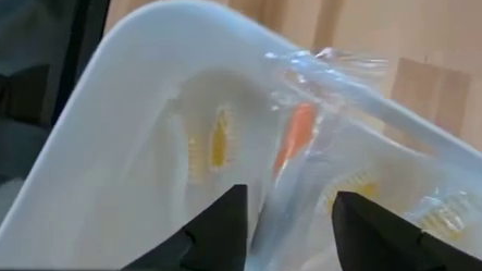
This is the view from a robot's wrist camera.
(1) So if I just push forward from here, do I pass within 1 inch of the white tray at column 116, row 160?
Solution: no
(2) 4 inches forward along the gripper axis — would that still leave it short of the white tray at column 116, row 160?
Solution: no
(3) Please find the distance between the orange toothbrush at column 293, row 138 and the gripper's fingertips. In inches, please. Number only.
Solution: 2.3
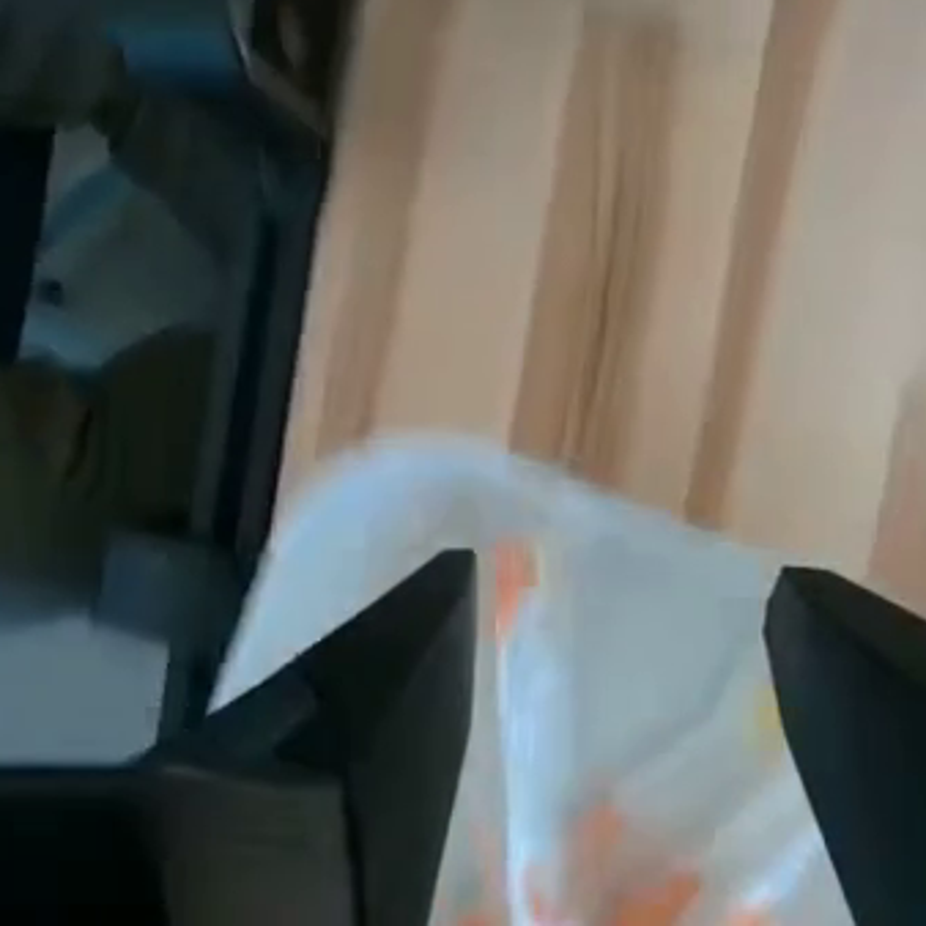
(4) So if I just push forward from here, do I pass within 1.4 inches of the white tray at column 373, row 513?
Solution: no
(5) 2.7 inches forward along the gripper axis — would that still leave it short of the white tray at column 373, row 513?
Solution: yes
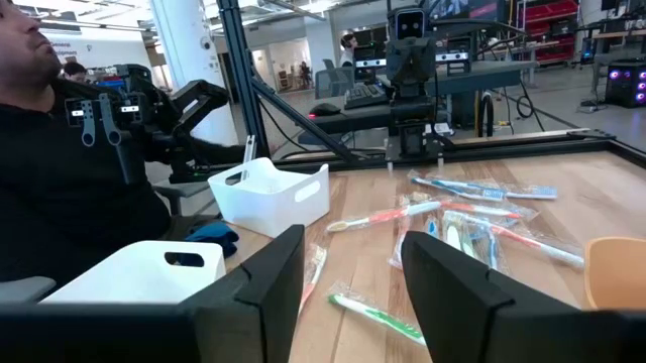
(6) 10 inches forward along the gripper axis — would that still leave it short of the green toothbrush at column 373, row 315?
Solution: no
